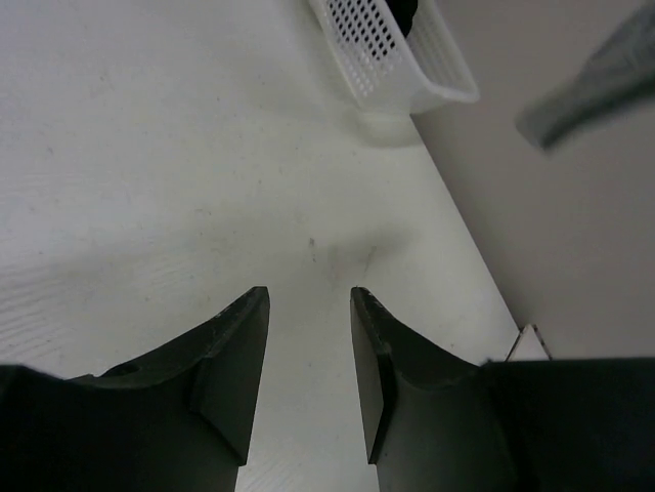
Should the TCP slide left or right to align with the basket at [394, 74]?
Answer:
Right
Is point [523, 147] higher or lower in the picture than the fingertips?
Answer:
Higher
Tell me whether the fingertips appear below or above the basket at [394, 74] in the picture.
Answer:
Below
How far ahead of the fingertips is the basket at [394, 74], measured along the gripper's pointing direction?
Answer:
40.1cm
